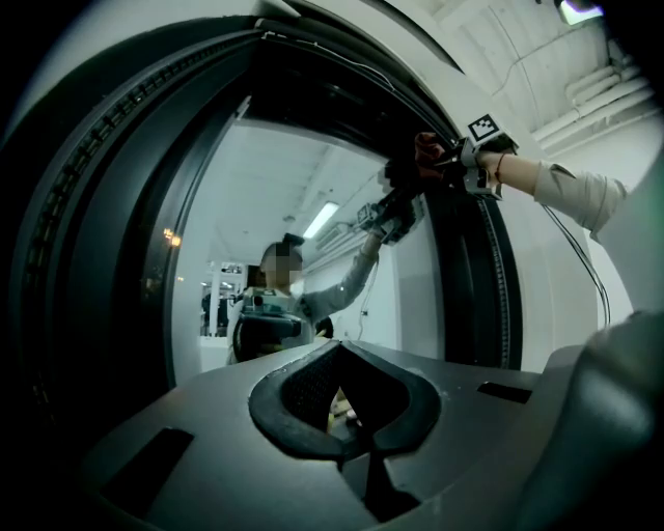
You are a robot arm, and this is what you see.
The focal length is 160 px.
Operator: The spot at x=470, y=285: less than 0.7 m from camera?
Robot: Yes
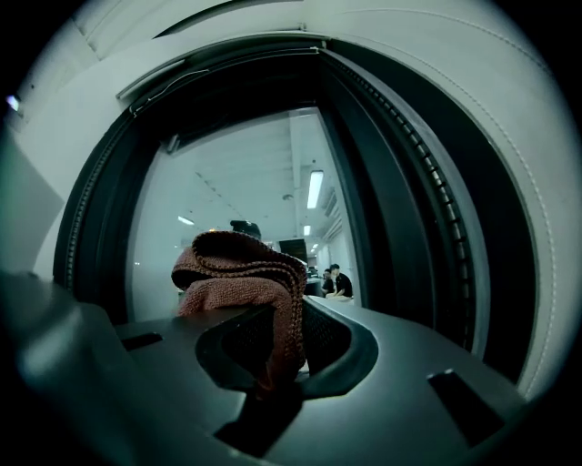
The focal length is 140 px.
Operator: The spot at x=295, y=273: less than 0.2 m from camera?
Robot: Yes
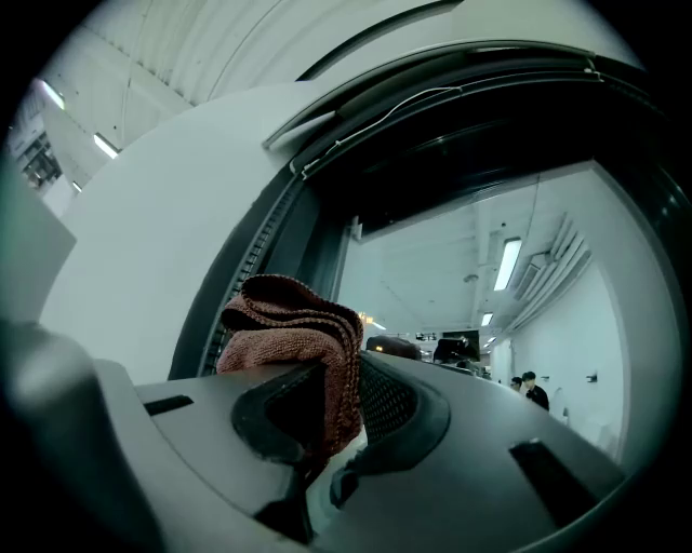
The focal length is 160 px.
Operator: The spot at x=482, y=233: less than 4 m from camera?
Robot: Yes
